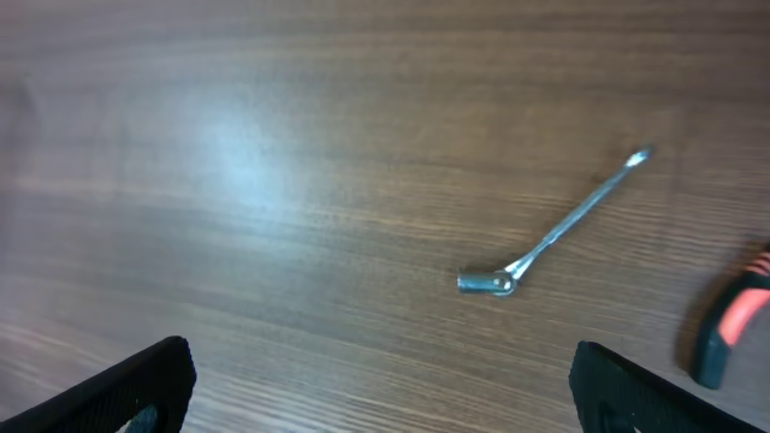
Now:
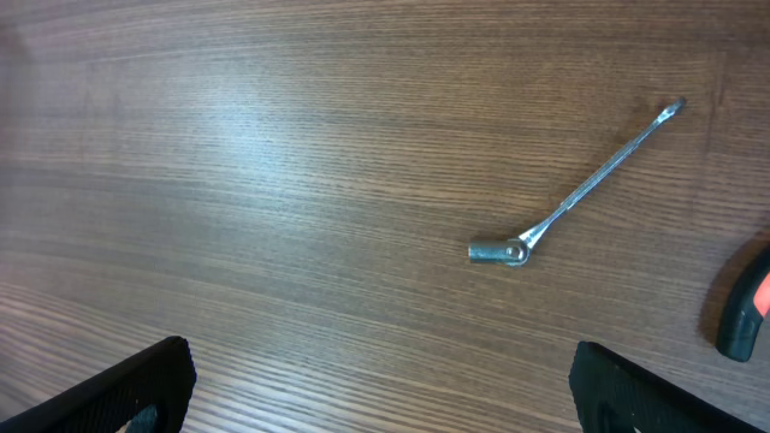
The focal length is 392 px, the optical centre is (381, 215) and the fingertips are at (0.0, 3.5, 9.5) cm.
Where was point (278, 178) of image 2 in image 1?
[278, 208]
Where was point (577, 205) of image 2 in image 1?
[559, 240]
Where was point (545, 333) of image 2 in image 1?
[531, 361]
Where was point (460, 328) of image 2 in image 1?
[450, 356]
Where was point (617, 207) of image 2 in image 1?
[596, 242]
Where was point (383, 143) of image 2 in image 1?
[378, 178]
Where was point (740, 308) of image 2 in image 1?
[709, 338]
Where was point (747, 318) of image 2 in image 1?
[717, 347]
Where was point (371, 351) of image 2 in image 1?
[364, 378]
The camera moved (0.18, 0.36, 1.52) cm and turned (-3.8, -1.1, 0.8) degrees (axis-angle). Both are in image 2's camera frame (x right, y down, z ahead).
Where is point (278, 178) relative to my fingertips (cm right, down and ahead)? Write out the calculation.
In image 1: (278, 208)
Lens distortion: small
Corrected for the turn = (278, 208) rotated by (3.8, 1.1, -0.8) degrees = (285, 183)
Parallax in x = 285 - 278 = 7 px, too small to triangulate
Estimated depth ≈ 29.2 cm
Right of the camera = (x - centre x) * depth / focal length = (278 - 381) * 29.2 / 392 = -7.7 cm
Down from the camera = (y - centre y) * depth / focal length = (178 - 215) * 29.2 / 392 = -2.8 cm
Offset = (right, down, depth) - fingertips = (-7.7, -2.8, 29.2) - (0.0, 3.5, 9.5) = (-7.7, -6.3, 19.7) cm
Would closing now pinch that exact spot? no
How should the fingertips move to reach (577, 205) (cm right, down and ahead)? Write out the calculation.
In image 1: (559, 240)
Lens distortion: small
Corrected for the turn = (559, 240) rotated by (3.8, 1.1, -0.8) degrees = (568, 212)
Parallax in x = 568 - 577 = -9 px, too small to triangulate
Estimated depth ≈ 23.3 cm
Right of the camera ≈ 11.8 cm
Down from the camera ≈ -0.6 cm
Offset = (right, down, depth) - fingertips = (11.8, -0.6, 23.3) - (0.0, 3.5, 9.5) = (11.8, -4.1, 13.8) cm
Would closing now pinch that exact spot? no
